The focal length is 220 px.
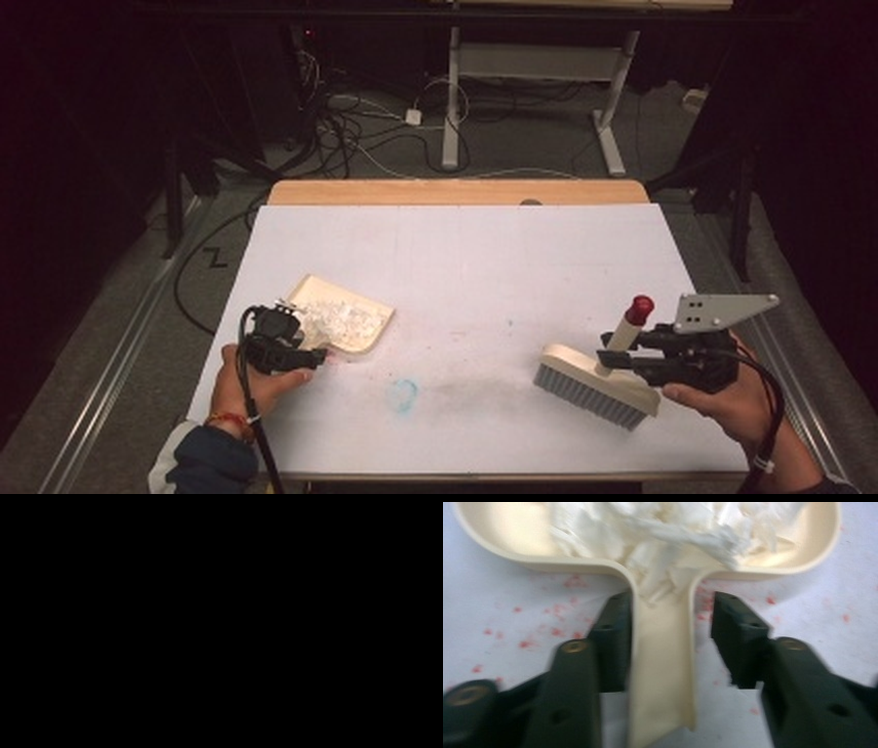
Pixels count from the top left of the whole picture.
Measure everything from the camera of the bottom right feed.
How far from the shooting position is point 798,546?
105 millimetres

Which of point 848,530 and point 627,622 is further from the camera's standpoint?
point 848,530

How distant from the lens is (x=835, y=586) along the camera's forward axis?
12.6cm

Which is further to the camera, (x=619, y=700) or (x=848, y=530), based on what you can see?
(x=848, y=530)

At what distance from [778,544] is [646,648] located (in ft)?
0.26

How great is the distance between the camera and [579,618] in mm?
108

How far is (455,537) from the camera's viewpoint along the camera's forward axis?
0.347 ft

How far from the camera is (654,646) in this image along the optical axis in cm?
9.6

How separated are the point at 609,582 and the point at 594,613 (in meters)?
0.02

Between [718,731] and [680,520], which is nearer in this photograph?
[680,520]

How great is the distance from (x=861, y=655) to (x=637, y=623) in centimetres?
12.7

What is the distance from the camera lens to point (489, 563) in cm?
10.6

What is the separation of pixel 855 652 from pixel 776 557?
74 mm

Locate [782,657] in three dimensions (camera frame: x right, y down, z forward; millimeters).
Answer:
(33, 9, 61)

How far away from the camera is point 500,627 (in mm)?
103

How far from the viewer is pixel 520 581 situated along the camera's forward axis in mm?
107

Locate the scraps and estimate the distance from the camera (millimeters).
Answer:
(669, 533), 83 millimeters

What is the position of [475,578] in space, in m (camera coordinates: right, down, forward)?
(-0.088, -0.022, 0.104)
